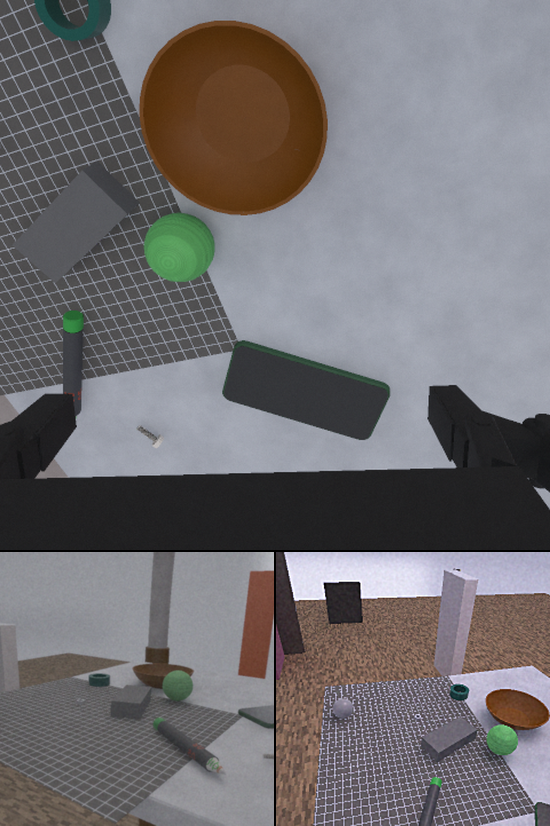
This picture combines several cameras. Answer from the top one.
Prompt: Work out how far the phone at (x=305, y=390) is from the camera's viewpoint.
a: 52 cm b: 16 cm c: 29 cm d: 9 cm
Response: a

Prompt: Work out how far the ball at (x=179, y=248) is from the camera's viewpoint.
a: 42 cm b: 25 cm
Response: a

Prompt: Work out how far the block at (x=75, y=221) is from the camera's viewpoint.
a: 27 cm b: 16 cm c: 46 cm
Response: c

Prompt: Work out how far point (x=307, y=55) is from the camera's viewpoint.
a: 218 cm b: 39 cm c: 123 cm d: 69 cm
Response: b

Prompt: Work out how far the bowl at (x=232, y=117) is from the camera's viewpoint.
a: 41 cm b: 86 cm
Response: a

